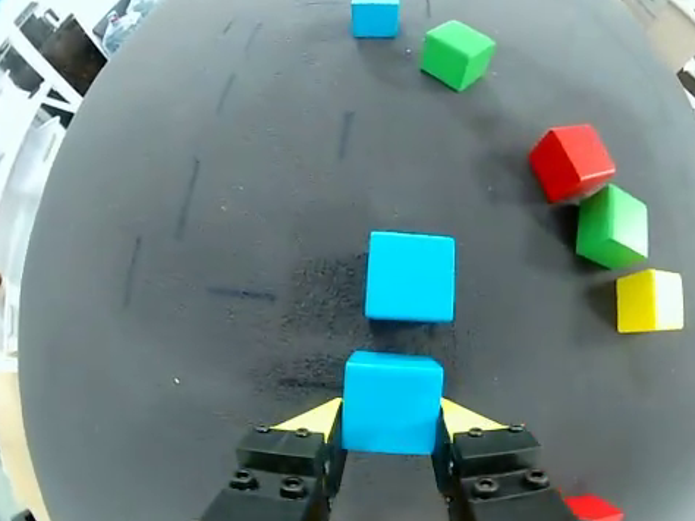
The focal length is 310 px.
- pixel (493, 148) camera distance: 0.145 m.
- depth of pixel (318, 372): 0.127 m.
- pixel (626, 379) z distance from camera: 0.108 m.
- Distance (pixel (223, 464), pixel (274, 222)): 0.122 m.
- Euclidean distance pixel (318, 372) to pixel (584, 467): 0.153 m.
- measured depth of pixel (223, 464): 0.119 m.
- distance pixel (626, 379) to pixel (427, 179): 0.158 m.
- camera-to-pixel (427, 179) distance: 0.143 m.
